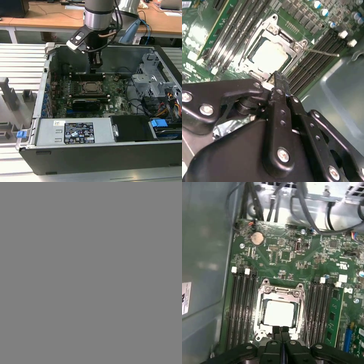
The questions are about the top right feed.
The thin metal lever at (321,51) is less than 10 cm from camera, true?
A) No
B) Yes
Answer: A
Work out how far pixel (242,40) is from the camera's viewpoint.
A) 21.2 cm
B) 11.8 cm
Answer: A
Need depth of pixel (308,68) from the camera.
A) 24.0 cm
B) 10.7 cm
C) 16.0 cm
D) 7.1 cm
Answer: A
